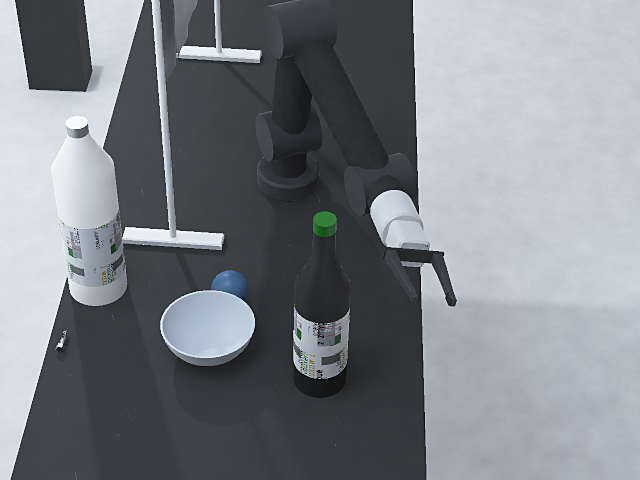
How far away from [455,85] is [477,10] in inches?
17.32

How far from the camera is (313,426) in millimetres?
1720

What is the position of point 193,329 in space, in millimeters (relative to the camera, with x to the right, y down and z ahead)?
(-187, 132, 1843)

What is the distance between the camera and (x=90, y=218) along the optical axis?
1.770 m

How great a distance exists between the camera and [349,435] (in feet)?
5.608

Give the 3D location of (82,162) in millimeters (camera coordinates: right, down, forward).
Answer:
(-328, -107, 1722)

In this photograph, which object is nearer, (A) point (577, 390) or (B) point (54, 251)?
(A) point (577, 390)

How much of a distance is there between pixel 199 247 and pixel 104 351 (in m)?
0.255

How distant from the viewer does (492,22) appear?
3987 mm

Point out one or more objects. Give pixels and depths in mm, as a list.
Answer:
- bowl (207, 327): 1849 mm
- ball (231, 284): 1851 mm

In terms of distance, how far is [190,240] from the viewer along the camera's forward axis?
1982 mm

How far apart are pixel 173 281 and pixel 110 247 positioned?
5.60 inches

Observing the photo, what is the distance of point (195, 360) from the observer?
174.9 cm

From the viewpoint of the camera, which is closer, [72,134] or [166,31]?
[72,134]

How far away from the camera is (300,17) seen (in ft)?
5.985

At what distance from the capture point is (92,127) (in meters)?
3.525

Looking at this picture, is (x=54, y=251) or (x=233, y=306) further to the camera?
(x=54, y=251)

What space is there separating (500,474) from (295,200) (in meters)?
0.910
